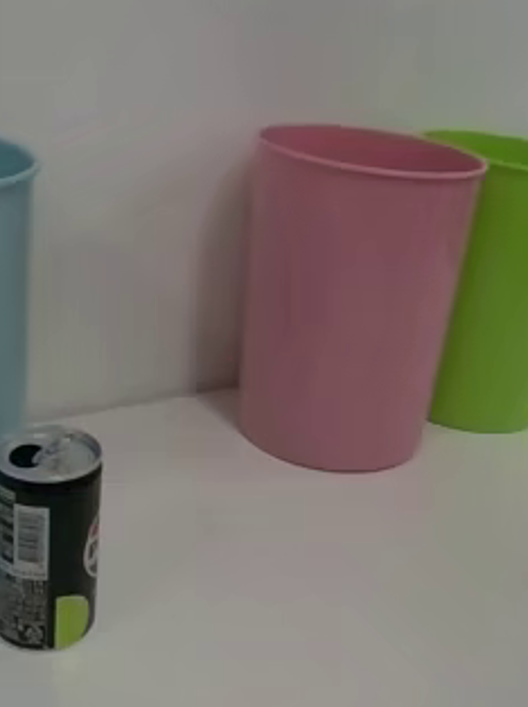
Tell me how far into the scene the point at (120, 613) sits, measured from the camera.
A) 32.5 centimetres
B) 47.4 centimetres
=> B)
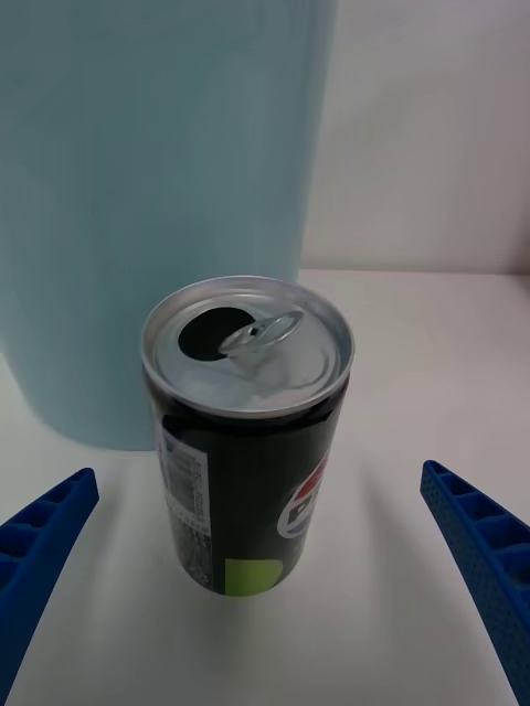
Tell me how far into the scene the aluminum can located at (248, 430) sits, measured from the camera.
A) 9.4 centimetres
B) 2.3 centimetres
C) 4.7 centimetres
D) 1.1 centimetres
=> A)
